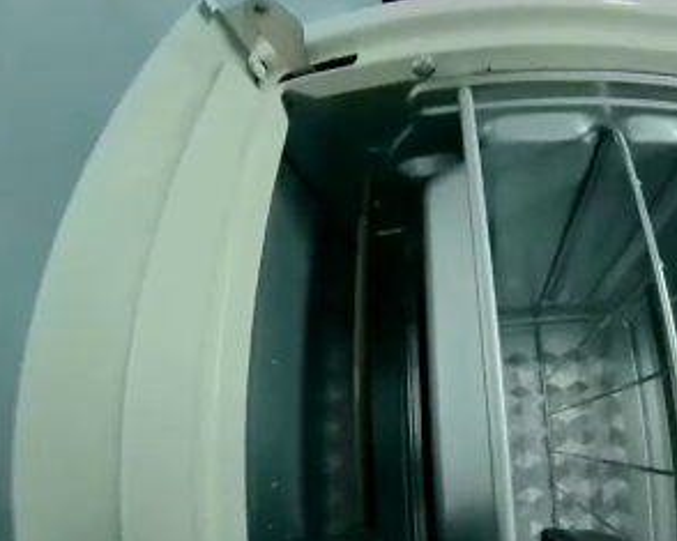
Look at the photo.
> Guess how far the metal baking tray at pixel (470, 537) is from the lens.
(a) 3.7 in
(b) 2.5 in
(b) 2.5 in
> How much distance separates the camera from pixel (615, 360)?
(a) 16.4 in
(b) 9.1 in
(b) 9.1 in
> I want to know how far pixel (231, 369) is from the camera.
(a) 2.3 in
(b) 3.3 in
(b) 3.3 in
